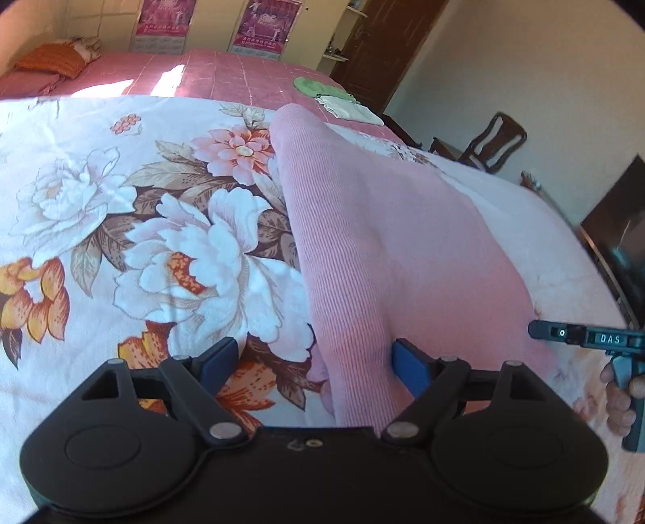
Q: Point column 217, row 286 is how far from the floral bedspread @ column 133, row 226?
A: 4 centimeters
B: 7 centimeters
A: B
Q: How much further away from here is point column 531, row 114 than the floral bedspread @ column 133, row 226?
A: 31 centimeters
B: 149 centimeters
C: 89 centimeters
D: 53 centimeters
A: B
Q: How far off is point column 569, row 313 from whoever took this picture?
A: 71 centimeters
B: 33 centimeters
A: B
Q: What's the camera's distance to point column 217, row 286?
A: 3 centimeters
B: 34 centimeters
C: 16 centimeters
D: 7 centimeters
A: C
Q: Which object lies further away from the lens, point column 447, row 82 or point column 205, row 215?
A: point column 447, row 82
B: point column 205, row 215
A: A
